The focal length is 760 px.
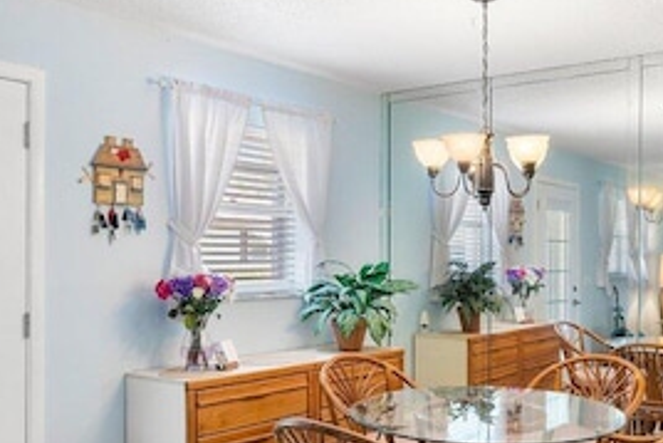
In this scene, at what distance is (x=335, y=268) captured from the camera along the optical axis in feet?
16.1

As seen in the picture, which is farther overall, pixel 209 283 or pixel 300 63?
pixel 300 63

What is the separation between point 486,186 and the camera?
327 cm

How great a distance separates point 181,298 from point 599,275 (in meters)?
2.40

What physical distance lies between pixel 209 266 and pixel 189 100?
0.90 m

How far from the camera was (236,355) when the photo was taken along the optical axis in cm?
415

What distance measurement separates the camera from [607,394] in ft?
11.9

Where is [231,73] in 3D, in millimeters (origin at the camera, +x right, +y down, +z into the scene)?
(-539, -834, 4398)

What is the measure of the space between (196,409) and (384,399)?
0.90 metres

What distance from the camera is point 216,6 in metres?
3.67

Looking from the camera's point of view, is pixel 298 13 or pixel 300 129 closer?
pixel 298 13

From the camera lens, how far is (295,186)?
15.3ft

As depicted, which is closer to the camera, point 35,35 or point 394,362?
point 35,35

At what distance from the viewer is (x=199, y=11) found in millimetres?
3760

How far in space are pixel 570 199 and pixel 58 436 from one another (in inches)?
122

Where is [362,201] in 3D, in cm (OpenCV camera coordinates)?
(23, -13, 515)

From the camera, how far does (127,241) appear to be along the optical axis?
393 cm

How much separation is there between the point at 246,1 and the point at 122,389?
1.97 m

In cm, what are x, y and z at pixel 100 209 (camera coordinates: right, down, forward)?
(-108, -6, 383)

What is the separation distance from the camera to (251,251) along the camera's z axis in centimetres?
453

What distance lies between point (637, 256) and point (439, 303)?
1.50 metres
